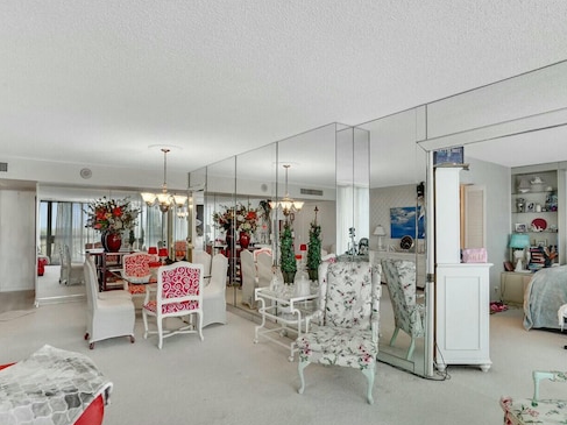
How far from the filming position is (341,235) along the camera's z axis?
4013 millimetres

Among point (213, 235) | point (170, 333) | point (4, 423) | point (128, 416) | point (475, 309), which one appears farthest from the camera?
point (213, 235)

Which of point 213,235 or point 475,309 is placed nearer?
point 475,309

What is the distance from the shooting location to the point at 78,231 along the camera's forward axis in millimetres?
7092

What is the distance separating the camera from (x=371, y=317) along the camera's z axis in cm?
311

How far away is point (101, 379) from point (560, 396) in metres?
3.33

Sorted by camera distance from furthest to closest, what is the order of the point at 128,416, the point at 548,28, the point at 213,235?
the point at 213,235 → the point at 128,416 → the point at 548,28

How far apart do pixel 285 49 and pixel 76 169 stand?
565 centimetres

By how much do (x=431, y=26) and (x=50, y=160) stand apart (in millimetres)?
6396

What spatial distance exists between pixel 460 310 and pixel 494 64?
216 cm

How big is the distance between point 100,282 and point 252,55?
18.8ft

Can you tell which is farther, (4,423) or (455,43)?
(455,43)

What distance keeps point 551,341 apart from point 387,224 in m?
2.61

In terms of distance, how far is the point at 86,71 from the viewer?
268 cm

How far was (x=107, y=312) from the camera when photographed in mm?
4075

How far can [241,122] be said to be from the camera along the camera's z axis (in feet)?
13.0

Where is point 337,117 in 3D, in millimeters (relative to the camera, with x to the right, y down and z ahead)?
(568, -1003, 3717)

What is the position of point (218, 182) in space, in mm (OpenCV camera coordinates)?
(-1184, -545, 6489)

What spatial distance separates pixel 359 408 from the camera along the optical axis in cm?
257

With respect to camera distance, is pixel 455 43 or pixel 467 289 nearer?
pixel 455 43

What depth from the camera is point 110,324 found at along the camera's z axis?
161 inches

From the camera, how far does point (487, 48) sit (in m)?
2.22

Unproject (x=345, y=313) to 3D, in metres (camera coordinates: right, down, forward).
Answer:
(0.59, 0.96, 3.29)
